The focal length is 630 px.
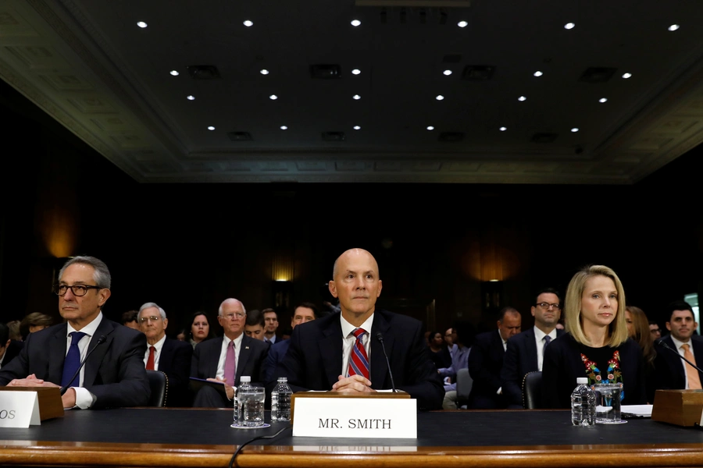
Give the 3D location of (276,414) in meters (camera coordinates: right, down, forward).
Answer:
(-0.25, 0.60, 2.11)

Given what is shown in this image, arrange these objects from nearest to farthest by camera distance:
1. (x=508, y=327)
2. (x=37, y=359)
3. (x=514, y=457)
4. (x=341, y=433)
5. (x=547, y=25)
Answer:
(x=514, y=457) → (x=341, y=433) → (x=37, y=359) → (x=508, y=327) → (x=547, y=25)

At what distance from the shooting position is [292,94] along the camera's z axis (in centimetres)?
914

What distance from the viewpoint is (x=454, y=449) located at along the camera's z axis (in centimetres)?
141

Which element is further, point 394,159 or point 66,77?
point 394,159

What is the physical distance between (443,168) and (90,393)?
405 inches

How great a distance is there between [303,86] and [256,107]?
1057 millimetres

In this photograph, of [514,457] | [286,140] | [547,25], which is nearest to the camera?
[514,457]

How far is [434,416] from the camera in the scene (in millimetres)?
2244

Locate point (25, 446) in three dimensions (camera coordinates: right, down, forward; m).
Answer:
(-0.73, 0.48, 1.42)

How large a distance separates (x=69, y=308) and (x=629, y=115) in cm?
902

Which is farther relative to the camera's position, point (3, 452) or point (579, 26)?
point (579, 26)

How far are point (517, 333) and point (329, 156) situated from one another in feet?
22.5

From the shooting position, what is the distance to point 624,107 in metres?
9.53

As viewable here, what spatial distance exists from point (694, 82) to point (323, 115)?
516 cm

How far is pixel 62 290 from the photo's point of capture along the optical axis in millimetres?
2893

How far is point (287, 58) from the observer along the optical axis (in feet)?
26.4

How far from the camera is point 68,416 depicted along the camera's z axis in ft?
6.83

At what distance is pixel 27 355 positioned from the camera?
2807 millimetres

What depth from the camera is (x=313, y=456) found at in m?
1.36

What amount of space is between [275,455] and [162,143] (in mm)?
9972

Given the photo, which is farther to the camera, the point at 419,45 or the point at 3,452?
the point at 419,45

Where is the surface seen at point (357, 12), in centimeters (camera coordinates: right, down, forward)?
(6, -243, 698)
